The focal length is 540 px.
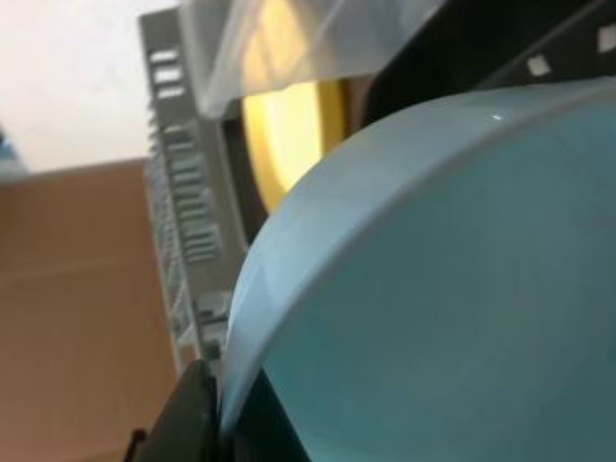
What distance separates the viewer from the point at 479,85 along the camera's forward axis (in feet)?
0.710

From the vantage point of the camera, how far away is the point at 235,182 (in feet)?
1.832

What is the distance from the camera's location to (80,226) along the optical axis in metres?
1.093

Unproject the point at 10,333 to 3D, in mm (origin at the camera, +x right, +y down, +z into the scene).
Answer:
(-600, 210, 1014)

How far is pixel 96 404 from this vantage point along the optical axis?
40.90 inches

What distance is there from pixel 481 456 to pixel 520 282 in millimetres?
49

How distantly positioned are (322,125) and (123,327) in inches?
34.59

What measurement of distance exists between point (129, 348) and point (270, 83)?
3.245ft

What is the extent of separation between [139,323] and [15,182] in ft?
1.331

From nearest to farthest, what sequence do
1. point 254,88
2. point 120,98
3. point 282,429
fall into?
point 282,429
point 254,88
point 120,98

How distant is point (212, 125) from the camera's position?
1.862 feet

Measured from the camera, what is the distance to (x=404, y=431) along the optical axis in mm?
154

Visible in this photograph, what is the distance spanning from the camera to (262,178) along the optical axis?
479 millimetres

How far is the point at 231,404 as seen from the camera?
0.218 feet

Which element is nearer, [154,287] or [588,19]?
[588,19]

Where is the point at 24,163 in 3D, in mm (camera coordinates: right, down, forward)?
(-584, -139, 1024)

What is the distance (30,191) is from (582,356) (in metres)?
1.139

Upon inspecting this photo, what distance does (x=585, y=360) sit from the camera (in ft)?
0.518

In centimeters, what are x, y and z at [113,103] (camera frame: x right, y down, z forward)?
(-33.4, -22.0, 87.8)

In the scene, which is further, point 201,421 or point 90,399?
point 90,399

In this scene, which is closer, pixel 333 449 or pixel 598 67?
pixel 333 449

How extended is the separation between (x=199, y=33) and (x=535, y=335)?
6.79 inches

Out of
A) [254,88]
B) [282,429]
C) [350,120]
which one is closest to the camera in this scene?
[282,429]
